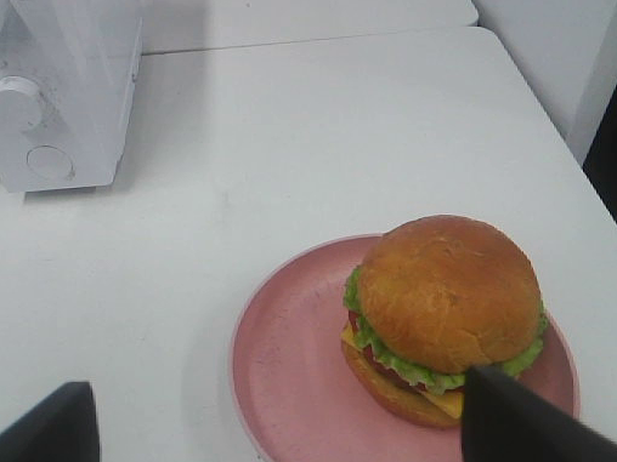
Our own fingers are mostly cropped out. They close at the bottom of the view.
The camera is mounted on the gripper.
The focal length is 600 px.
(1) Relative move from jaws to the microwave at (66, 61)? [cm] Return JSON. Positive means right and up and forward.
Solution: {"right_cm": -14.4, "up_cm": 5.2, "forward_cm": 36.8}
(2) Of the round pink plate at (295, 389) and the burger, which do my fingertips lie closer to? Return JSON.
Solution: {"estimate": "burger"}
